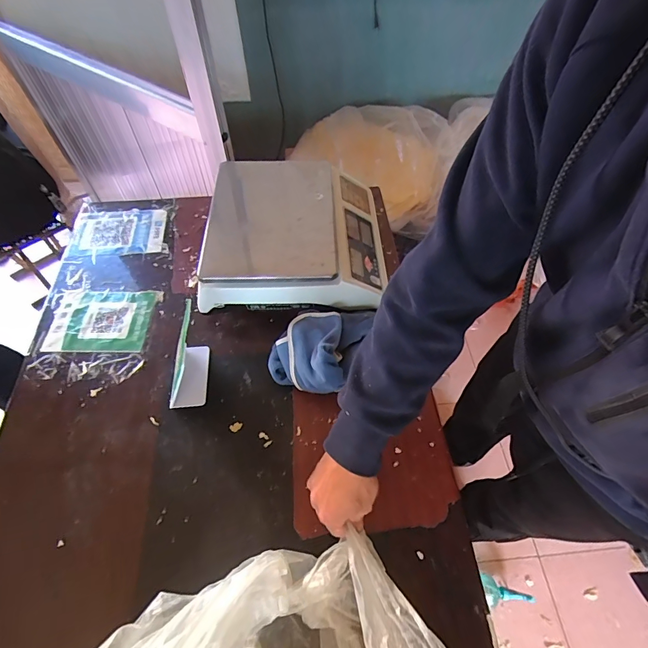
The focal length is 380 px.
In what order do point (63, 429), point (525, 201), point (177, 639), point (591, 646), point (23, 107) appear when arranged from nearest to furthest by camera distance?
1. point (525, 201)
2. point (177, 639)
3. point (63, 429)
4. point (591, 646)
5. point (23, 107)

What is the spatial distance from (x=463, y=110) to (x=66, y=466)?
1.384 metres

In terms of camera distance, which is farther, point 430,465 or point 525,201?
point 430,465

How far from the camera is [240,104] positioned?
4.500 feet

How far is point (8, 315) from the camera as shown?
1.560 m

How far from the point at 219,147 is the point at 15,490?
4.249 ft

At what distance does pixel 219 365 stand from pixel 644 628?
4.558 feet

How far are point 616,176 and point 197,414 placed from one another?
0.592 meters

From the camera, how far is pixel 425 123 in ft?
3.918

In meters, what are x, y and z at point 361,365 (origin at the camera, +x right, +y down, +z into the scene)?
(0.043, 0.048, 0.439)

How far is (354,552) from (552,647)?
41.00 inches

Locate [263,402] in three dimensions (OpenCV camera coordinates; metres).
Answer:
(-0.099, 0.130, 0.633)

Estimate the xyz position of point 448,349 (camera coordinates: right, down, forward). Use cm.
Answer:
(13.1, 2.7, 40.1)

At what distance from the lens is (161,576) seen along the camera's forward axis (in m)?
0.501

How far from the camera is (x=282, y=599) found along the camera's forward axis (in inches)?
16.63

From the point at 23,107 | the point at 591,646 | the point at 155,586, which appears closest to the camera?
the point at 155,586

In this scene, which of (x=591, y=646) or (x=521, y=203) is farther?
(x=591, y=646)

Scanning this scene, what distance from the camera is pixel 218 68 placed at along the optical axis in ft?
3.716

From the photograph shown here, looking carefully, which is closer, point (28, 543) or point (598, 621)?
point (28, 543)

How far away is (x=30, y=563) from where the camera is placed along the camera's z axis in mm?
514

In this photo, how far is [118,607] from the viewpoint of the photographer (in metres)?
0.486

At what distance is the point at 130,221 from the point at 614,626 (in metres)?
1.657

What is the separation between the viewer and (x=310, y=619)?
1.468ft
